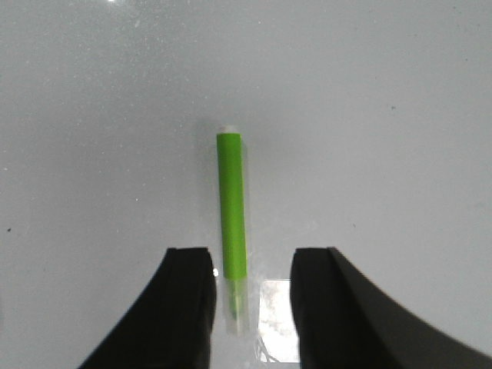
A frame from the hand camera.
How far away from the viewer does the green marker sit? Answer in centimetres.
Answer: 24.0 cm
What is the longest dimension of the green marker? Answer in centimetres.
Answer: 13.8 cm
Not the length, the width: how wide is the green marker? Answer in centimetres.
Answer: 1.4 cm
